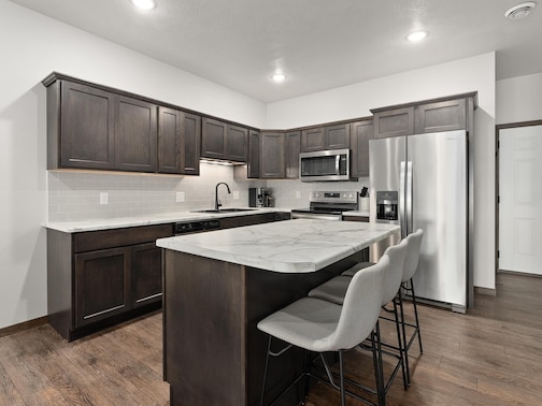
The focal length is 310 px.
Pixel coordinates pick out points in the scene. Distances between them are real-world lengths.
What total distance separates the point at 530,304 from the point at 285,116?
4.11m

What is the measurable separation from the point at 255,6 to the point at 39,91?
2.08 m

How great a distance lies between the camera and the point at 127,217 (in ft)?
10.8

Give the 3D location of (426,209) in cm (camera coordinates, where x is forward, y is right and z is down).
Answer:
(337, 165, 7)

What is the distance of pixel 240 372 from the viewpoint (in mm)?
1395

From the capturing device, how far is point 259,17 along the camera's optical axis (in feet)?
9.23

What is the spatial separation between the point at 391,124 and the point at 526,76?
7.58 feet

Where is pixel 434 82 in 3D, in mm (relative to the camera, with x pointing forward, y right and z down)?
(3952, 2047, -1519)

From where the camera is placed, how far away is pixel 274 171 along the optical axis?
5016 millimetres

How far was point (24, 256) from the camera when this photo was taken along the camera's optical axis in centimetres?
259

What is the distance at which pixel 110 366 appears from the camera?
6.84ft

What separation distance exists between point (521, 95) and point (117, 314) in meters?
5.76

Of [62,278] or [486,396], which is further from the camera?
[62,278]

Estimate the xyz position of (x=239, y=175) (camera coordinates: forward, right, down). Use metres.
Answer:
(4.90, -0.52, -0.44)

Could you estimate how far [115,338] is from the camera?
250 centimetres

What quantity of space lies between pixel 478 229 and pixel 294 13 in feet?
10.6

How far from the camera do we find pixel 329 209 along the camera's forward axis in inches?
187

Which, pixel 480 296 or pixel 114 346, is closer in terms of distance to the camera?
pixel 114 346

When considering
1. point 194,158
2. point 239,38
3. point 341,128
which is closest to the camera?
point 239,38

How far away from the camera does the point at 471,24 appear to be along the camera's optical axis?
9.86ft

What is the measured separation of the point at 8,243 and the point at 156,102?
191cm

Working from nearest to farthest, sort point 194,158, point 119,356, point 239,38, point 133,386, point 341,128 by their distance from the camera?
1. point 133,386
2. point 119,356
3. point 239,38
4. point 194,158
5. point 341,128
